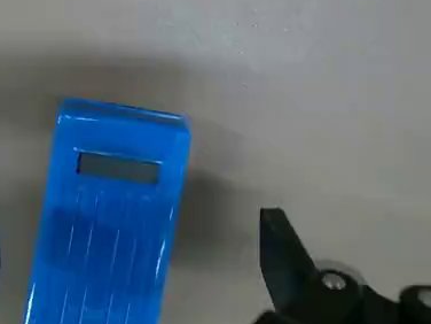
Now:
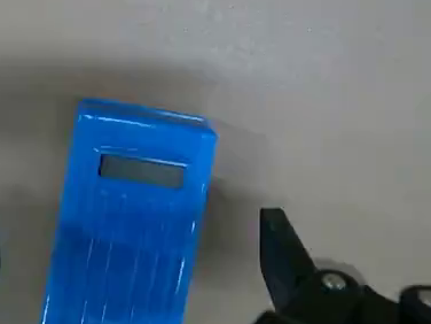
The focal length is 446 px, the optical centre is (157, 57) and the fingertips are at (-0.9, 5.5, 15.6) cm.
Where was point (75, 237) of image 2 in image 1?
[55, 230]
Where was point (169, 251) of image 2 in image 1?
[146, 242]
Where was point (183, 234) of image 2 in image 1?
[160, 227]
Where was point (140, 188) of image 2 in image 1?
[116, 184]
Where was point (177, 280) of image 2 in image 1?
[155, 270]
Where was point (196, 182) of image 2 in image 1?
[171, 177]
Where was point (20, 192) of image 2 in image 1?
[14, 184]
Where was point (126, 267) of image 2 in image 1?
[105, 258]
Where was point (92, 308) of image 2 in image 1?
[73, 298]
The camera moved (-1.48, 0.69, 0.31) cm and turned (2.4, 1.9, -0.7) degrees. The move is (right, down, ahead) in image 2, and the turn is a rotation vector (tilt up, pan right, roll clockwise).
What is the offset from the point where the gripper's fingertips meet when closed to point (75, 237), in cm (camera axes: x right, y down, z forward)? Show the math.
Match in image 1: (55, 230)
Lens distortion: small
Without the rotation = (55, 230) rotated by (-2.4, -1.9, 0.7) degrees = (35, 252)
Shift in x = 35 - 75 = -40 px
Pixels from centre = 35 - 157 = -122 px
Depth = (focal length * move right - pixels from centre * move ahead) / shift = (446 * (-1.48) - (-122) * 0.31) / (-40) = (-660.08 - (-37.82)) / (-40) = -622.26 / (-40) = 15.6 cm
Right of the camera = (x - centre x) * depth / focal length = (75 - 157) * 15.6 / 446 = -2.9 cm
Down from the camera = (y - centre y) * depth / focal length = (237 - 57) * 15.6 / 446 = 6.3 cm
Offset = (right, down, depth) - fingertips = (-2.9, 6.3, 15.6) - (-0.9, 5.5, 15.6) = (-2.0, 0.8, 0.0) cm
Between the fingers? maybe
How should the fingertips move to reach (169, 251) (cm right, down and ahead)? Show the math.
Match in image 1: (146, 242)
Lens distortion: small
Without the rotation = (146, 242) rotated by (-2.4, -1.9, 0.7) degrees = (128, 264)
Shift in x = 128 - 169 = -41 px
Pixels from centre = 128 - 157 = -29 px
Depth = (focal length * move right - pixels from centre * move ahead) / shift = (446 * (-1.48) - (-29) * 0.31) / (-41) = (-660.08 - (-8.99)) / (-41) = -651.09 / (-41) = 15.9 cm
Right of the camera = (x - centre x) * depth / focal length = (169 - 157) * 15.9 / 446 = 0.4 cm
Down from the camera = (y - centre y) * depth / focal length = (251 - 57) * 15.9 / 446 = 6.9 cm
Offset = (right, down, depth) - fingertips = (0.4, 6.9, 15.9) - (-0.9, 5.5, 15.6) = (1.3, 1.4, 0.3) cm
Between the fingers? maybe
